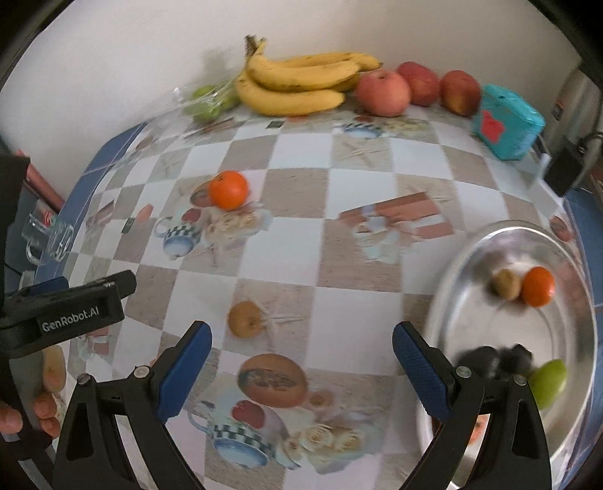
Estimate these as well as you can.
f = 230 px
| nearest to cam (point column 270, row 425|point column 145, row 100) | point column 270, row 425 |
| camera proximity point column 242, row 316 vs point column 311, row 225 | point column 242, row 316 |
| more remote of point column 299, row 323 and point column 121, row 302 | point column 121, row 302 |
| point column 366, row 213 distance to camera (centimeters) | 19.6 |
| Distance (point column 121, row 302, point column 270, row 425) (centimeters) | 20.5 |
